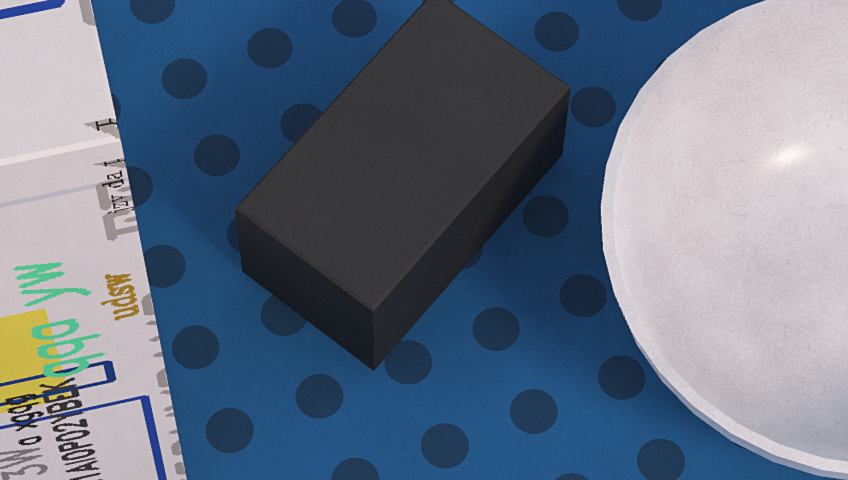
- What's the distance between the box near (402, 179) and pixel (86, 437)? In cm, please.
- ~17.2 centimetres
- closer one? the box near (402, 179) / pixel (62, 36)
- The nearer one is pixel (62, 36).
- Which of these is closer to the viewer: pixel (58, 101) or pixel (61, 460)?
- Pixel (58, 101) is the nearer one.
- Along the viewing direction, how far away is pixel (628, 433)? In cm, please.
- 74.9 centimetres, roughly.
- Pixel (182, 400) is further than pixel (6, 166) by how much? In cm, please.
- Depth difference is 28.7 centimetres.
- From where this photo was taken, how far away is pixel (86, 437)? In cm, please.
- I'd estimate 58.1 centimetres.
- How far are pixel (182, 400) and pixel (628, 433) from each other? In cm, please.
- Looks like 11.5 centimetres.
